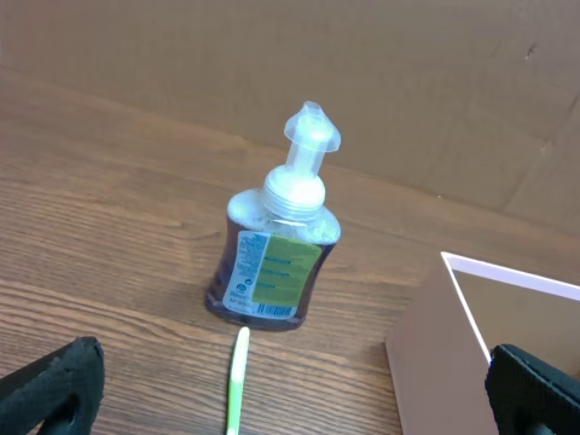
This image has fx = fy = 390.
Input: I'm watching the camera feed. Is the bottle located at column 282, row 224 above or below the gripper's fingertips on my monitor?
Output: In the image, the bottle located at column 282, row 224 is above the gripper's fingertips.
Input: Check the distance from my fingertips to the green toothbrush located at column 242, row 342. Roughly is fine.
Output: It measures 20 centimeters.
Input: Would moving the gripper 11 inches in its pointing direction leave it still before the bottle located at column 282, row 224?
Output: No
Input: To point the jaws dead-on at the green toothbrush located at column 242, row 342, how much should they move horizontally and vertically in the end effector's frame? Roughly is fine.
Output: It's 4 centimeters left and 13 centimeters down.
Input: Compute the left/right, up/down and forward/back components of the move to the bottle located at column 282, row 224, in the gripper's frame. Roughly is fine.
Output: Shift 1 centimeter left, 4 centimeters down and 16 centimeters forward.
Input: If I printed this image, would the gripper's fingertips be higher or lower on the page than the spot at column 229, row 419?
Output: In the image, the gripper's fingertips appear higher than the spot at column 229, row 419.
